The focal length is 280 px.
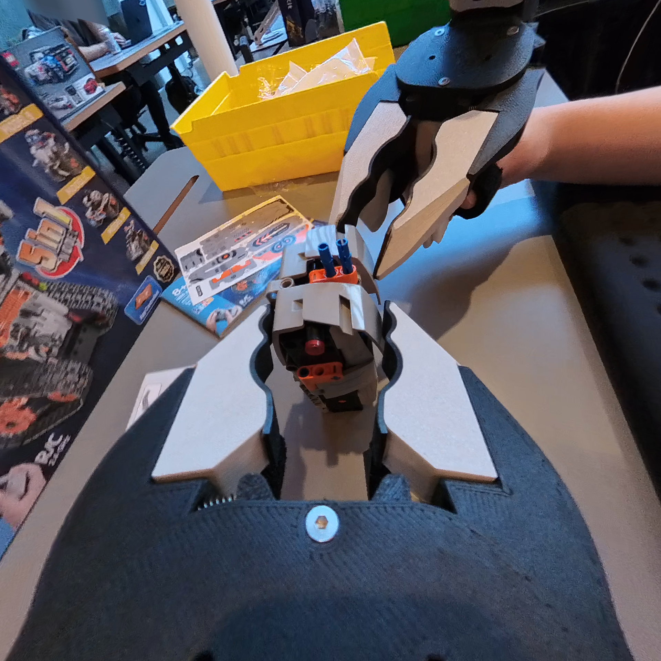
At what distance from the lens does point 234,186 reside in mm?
447

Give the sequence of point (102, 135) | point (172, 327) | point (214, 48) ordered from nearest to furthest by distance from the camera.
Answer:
point (172, 327), point (214, 48), point (102, 135)

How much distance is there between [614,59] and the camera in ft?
2.308

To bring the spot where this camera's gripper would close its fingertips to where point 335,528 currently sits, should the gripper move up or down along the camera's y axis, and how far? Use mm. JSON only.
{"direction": "down", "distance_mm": 50}

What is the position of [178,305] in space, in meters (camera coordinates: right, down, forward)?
(-0.173, -0.028, 0.316)

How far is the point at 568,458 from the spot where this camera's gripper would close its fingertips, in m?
0.165

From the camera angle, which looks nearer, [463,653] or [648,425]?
[463,653]

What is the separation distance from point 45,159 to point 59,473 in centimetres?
26.2

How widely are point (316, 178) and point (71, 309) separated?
336 mm

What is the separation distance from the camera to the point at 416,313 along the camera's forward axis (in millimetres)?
241

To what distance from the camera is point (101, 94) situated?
1558 mm

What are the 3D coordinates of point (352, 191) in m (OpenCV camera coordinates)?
(0.012, -0.079, 0.157)

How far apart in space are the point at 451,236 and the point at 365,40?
1.250 feet

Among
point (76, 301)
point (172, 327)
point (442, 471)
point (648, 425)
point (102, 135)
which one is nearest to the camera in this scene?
point (442, 471)

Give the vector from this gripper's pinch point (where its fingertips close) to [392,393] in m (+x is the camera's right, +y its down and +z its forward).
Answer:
(0.019, 0.033, -0.071)

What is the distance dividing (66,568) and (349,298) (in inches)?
4.04

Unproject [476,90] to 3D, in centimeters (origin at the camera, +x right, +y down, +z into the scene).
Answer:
(7.7, -12.7, 14.7)

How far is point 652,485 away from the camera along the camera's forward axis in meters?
0.147

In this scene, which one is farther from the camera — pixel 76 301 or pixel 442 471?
pixel 76 301

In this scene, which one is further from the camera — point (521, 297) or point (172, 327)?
point (172, 327)

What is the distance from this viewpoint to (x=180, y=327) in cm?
30.3

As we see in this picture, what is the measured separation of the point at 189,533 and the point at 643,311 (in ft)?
0.858

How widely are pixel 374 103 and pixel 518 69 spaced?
0.248 feet

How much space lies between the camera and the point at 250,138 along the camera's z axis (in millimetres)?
378

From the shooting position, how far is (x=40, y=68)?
1.313 meters

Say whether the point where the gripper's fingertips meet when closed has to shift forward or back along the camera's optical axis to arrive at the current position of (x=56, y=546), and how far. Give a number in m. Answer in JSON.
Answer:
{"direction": "back", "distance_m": 0.101}

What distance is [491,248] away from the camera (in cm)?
26.0
